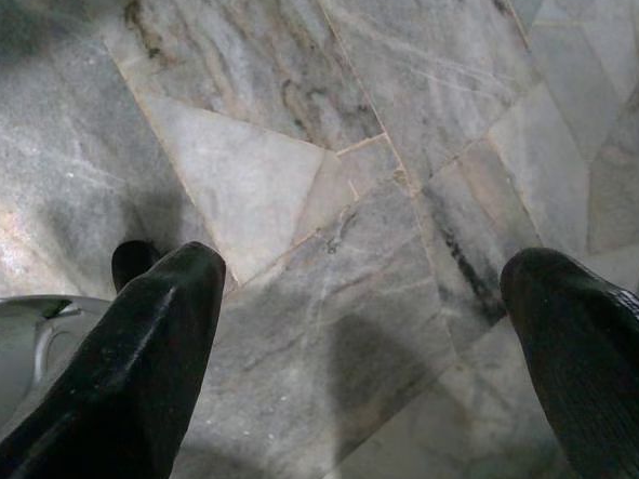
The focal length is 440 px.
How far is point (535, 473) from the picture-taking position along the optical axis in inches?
32.72

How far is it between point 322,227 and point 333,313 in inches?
5.35

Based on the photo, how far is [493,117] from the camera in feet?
2.554

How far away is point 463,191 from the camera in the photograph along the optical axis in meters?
0.757

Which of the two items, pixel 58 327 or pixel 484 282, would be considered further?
pixel 484 282

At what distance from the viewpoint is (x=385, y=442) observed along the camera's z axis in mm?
722

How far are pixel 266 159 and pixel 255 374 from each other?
325mm

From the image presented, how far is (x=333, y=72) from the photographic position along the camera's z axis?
0.691m

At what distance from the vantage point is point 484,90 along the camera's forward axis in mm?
773

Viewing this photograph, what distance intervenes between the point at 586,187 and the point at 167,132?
0.773m

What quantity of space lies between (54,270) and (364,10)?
60.9cm

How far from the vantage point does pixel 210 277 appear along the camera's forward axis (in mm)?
87

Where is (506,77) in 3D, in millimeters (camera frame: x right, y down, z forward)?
(340, -295, 788)

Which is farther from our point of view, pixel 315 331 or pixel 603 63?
pixel 603 63

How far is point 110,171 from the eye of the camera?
604mm

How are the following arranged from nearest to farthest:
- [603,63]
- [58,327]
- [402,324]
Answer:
[58,327]
[402,324]
[603,63]

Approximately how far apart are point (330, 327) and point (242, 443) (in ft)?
0.718

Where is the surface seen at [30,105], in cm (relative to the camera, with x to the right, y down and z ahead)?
(-38.2, -17.7, 58.1)

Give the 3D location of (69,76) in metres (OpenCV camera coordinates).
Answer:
(-0.337, -0.220, 0.592)

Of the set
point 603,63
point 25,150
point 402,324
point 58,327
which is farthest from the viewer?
point 603,63

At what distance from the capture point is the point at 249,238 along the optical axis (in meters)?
0.654

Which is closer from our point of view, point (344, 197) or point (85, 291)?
point (85, 291)

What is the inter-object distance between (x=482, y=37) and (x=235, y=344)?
675 millimetres
